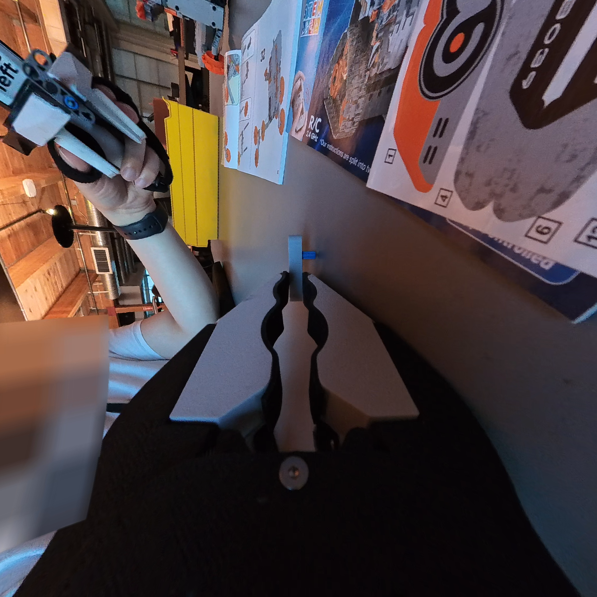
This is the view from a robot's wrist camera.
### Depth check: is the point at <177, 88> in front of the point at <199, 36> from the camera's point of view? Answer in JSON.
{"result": false}

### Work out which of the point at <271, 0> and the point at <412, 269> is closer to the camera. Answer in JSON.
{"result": "point at <412, 269>"}

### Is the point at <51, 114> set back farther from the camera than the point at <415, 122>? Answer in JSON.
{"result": true}

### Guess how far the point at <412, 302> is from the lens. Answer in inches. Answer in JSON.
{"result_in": 3.4}

